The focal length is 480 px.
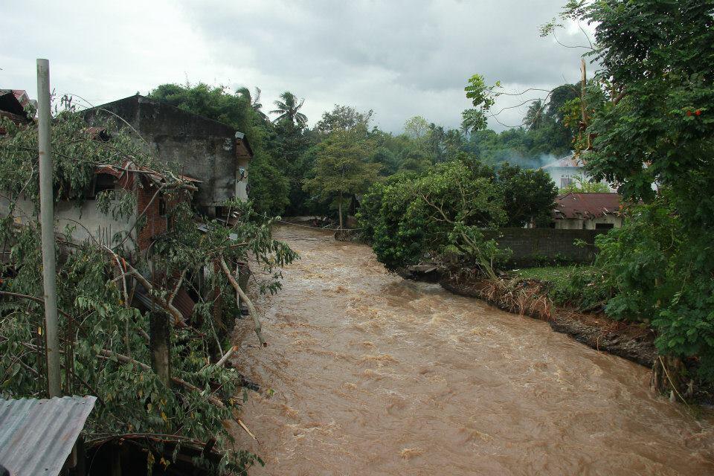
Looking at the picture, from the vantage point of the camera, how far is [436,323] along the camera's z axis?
46.7ft

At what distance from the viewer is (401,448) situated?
765 centimetres

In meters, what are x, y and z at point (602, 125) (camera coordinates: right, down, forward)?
(3.99, -1.83, 7.82)

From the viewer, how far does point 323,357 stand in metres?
11.5

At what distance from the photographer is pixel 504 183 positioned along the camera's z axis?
21875mm

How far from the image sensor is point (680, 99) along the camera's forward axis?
21.2ft

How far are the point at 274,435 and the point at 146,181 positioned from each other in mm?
4893

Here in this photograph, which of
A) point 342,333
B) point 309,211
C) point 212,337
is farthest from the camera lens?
point 309,211

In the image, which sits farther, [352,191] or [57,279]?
[352,191]

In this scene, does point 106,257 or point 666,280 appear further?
point 666,280

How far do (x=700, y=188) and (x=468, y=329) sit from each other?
24.7ft

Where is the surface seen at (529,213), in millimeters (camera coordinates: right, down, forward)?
(7885, -1102, 21906)

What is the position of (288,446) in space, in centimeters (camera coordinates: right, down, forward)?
(-109, 330, 761)

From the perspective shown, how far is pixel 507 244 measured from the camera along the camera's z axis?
61.7ft

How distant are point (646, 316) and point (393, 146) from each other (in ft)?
153

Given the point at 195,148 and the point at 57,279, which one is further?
the point at 195,148

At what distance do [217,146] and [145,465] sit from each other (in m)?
11.9

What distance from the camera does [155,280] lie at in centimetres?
918

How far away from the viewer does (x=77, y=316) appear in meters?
5.61

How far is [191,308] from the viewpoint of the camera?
30.8ft

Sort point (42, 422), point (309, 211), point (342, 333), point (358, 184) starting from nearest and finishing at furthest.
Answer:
point (42, 422), point (342, 333), point (358, 184), point (309, 211)

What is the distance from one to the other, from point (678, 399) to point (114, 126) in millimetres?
11690

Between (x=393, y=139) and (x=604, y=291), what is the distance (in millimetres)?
45015
